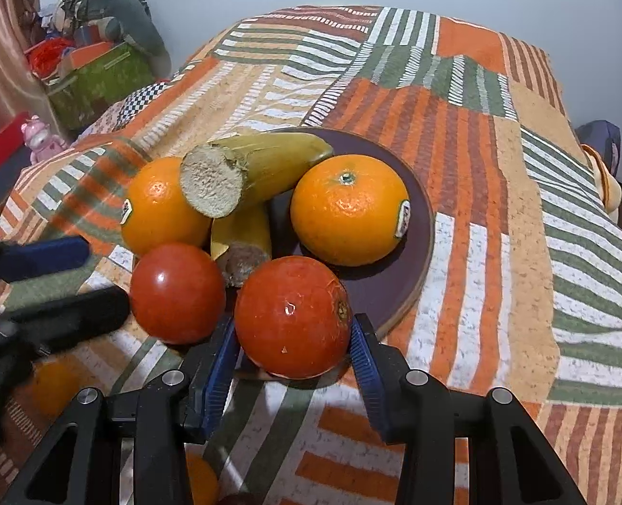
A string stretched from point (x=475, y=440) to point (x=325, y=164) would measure 140mm.
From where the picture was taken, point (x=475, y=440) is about 62mm away.
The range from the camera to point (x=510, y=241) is 164mm.
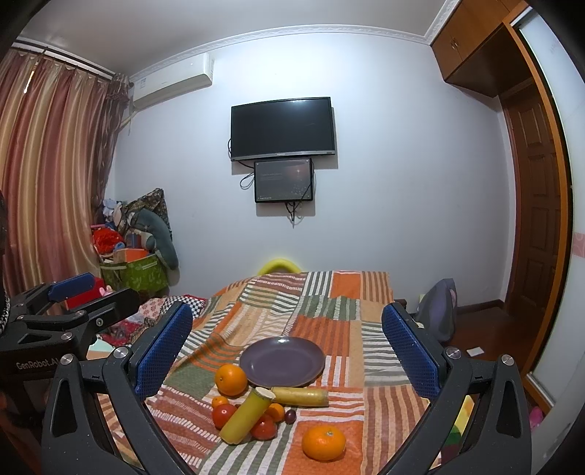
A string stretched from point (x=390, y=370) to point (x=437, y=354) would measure 430mm.
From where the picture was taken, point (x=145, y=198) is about 1569mm away.
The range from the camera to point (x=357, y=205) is 1489mm.
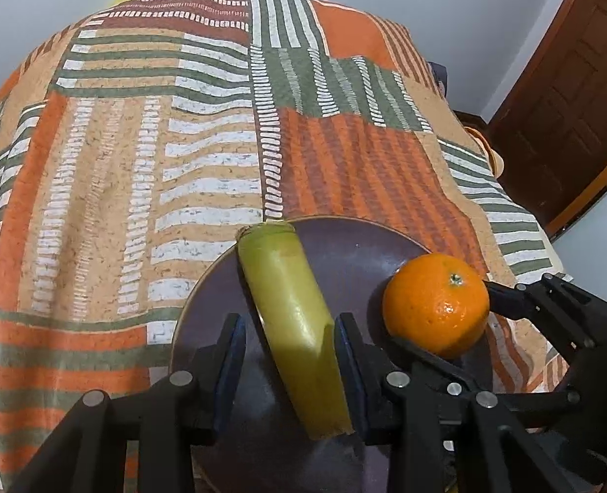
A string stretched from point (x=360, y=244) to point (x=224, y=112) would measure 163mm.
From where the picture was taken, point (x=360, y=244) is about 195mm away.
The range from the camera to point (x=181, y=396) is 68mm.
